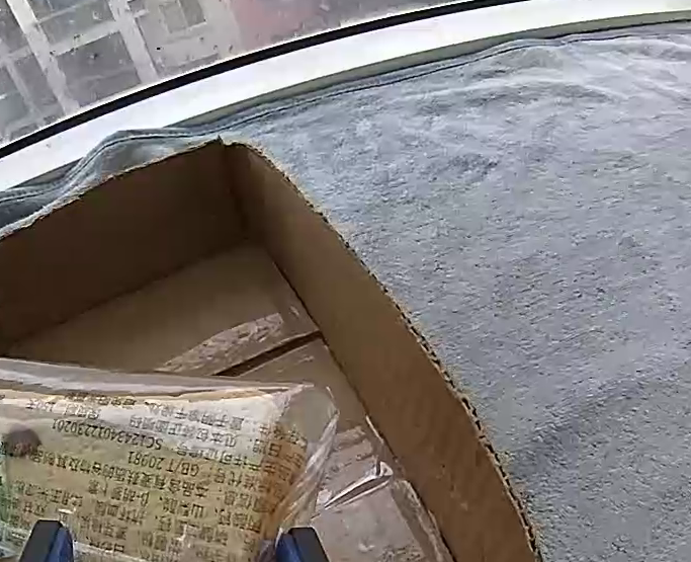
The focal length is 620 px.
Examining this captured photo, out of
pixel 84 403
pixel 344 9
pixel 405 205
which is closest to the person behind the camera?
pixel 84 403

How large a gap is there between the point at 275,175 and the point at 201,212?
2.32 inches

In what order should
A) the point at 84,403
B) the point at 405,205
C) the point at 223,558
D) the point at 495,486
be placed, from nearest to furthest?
the point at 223,558, the point at 84,403, the point at 495,486, the point at 405,205

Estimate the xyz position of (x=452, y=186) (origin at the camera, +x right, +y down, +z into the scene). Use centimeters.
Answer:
(6.3, -5.5, 35.7)

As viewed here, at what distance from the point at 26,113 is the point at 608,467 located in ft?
1.430

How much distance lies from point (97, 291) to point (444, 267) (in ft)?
0.592

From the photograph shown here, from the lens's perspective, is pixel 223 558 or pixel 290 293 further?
pixel 290 293

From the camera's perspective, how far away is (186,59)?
1.439ft

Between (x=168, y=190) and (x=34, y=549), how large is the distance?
9.25 inches

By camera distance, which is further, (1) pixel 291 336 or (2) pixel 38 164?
(2) pixel 38 164

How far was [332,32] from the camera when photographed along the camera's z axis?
1.520 ft

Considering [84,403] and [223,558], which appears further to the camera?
[84,403]

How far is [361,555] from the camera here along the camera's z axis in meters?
0.213

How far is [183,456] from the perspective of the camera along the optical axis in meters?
0.119

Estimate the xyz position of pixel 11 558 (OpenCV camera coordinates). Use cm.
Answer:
(-7.3, 6.2, 11.5)

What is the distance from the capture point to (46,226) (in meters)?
0.282

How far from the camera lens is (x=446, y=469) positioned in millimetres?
202

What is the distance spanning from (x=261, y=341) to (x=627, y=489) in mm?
175

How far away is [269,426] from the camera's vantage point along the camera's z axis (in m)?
0.122

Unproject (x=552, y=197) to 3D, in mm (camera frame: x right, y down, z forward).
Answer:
(120, -49, 343)

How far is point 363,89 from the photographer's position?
446mm

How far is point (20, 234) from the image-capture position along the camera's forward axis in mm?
276

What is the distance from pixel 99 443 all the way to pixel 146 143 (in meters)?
0.319
